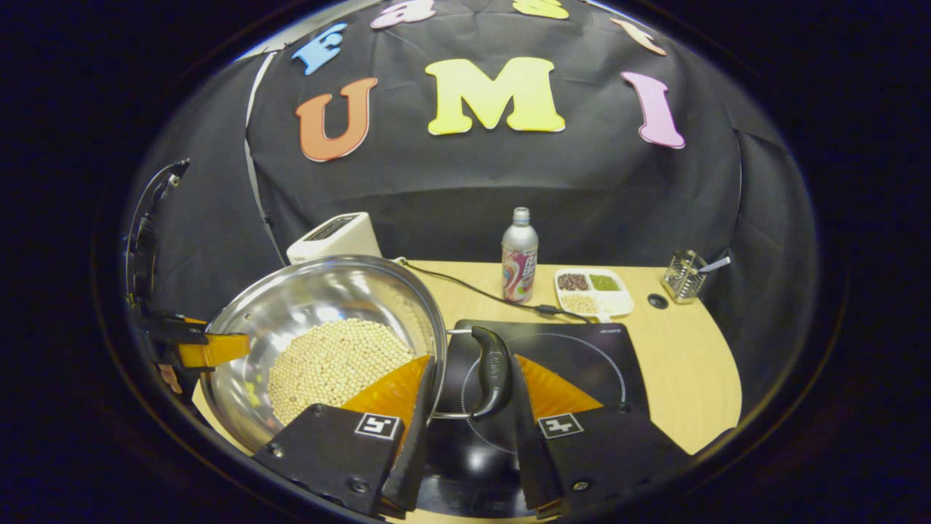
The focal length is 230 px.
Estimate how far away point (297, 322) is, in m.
0.231
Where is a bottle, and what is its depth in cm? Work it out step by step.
Location: (520, 266)
Opposite edges: (502, 253), (536, 256)
Span in pixels = √((536 − 502)² + (256 − 253)²) = 34 px
Real span ≈ 6.3 cm
Distance = focal length × real span / span in pixels = 230 × 6.3 / 34 = 42.6 cm
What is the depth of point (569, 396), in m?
0.084
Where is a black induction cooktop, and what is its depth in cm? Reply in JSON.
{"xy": [581, 356], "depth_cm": 26.6}
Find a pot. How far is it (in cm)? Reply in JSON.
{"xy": [305, 298], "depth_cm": 24.6}
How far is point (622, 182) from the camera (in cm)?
50.1
